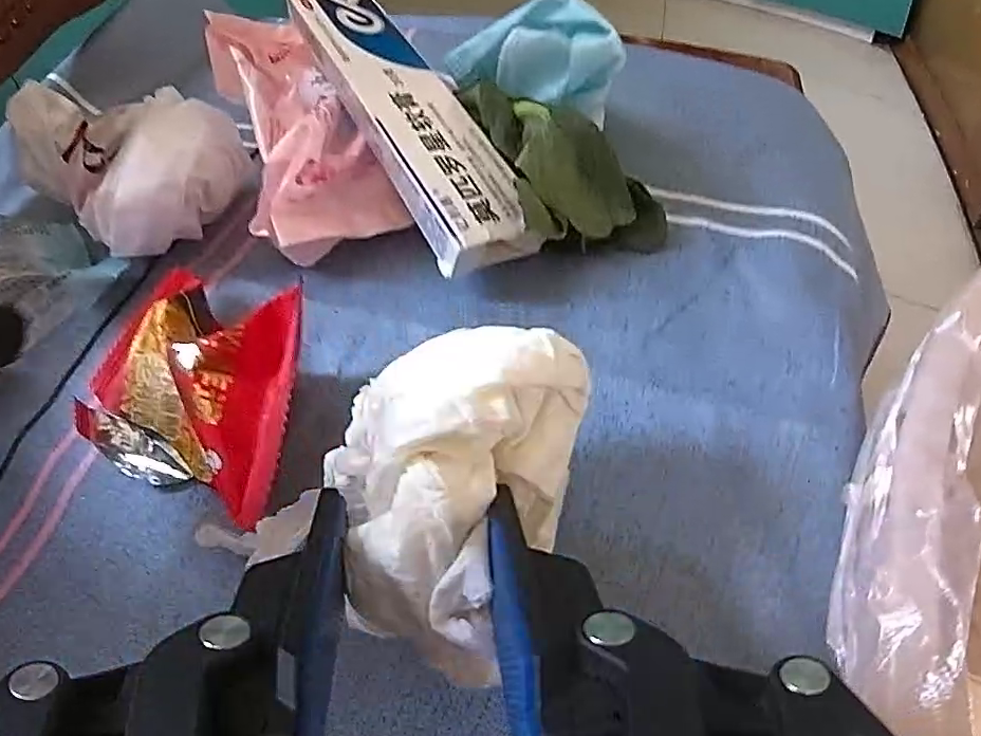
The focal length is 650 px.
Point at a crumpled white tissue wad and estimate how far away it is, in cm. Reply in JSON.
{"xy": [460, 428], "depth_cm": 11.1}
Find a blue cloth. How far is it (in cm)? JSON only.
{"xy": [725, 312], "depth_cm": 19.7}
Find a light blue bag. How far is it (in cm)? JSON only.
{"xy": [547, 50], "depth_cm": 21.3}
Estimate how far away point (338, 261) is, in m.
0.233
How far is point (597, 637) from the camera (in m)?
0.075
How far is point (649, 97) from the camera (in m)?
0.269
